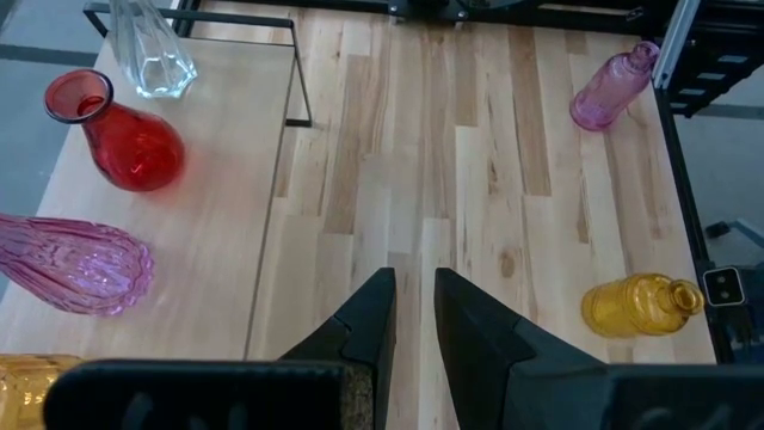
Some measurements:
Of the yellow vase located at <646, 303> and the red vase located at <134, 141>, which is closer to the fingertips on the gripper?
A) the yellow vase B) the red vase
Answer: B
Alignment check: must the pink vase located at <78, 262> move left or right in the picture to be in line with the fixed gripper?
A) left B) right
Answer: B
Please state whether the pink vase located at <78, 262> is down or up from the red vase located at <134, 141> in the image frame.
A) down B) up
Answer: A
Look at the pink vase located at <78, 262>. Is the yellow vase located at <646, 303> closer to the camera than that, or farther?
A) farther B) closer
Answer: A
